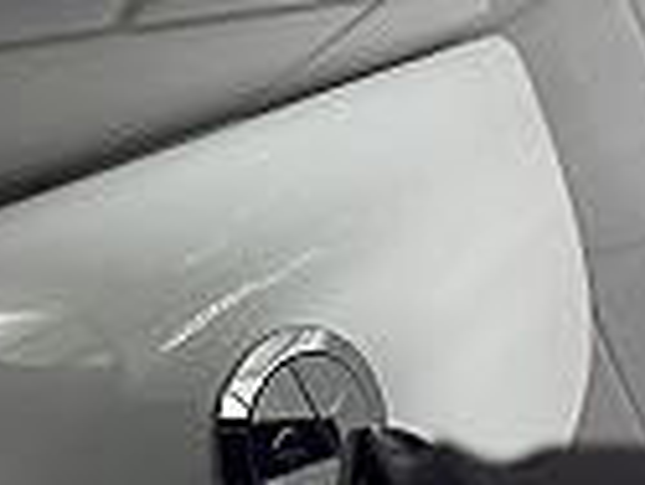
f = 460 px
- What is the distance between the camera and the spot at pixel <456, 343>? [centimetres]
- It's about 19 centimetres away.
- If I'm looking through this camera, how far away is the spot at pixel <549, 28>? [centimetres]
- Its depth is about 29 centimetres.
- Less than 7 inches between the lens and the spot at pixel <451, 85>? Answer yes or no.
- no
